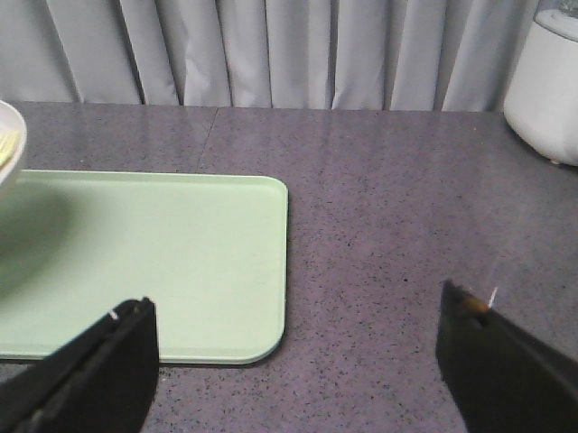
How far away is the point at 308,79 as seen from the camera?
73.3cm

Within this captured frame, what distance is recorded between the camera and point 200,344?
361 millimetres

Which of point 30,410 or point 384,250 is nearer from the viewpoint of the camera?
point 30,410

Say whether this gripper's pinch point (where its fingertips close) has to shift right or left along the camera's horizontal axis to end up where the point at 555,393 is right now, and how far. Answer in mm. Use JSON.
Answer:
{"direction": "right", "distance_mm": 39}

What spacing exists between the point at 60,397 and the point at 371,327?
33.5 centimetres

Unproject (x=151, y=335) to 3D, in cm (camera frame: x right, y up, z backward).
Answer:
(-3.4, -3.2, -11.2)

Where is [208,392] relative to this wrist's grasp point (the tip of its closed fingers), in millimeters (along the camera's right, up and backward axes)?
(-60, -105, -212)

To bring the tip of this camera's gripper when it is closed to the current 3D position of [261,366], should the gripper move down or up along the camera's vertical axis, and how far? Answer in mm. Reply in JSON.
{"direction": "down", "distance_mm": 93}

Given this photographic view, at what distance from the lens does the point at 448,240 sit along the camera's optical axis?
1.568 ft

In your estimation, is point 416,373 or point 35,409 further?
point 416,373

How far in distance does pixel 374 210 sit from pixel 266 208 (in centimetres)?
12.6

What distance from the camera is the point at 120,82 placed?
0.743 m

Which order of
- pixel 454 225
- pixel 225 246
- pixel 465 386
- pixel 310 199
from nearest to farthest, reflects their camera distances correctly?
pixel 465 386, pixel 225 246, pixel 454 225, pixel 310 199

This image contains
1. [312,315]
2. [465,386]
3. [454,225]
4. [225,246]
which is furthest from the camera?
[454,225]

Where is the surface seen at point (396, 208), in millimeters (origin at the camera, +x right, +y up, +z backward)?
(130, -3, -525)

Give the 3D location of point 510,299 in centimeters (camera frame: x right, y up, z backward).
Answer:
(20.5, -8.6, -40.9)

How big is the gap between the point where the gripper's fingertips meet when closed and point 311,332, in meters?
0.270

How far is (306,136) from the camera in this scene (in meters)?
0.675

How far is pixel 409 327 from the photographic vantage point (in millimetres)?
382

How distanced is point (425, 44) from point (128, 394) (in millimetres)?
697

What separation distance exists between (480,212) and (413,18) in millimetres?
316

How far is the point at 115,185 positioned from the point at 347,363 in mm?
356

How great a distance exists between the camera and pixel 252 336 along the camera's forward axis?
0.368m

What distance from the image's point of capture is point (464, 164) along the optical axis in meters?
0.611

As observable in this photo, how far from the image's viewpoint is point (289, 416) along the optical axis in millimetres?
316

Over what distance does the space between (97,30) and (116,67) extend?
6.0cm

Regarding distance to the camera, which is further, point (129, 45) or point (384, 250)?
point (129, 45)
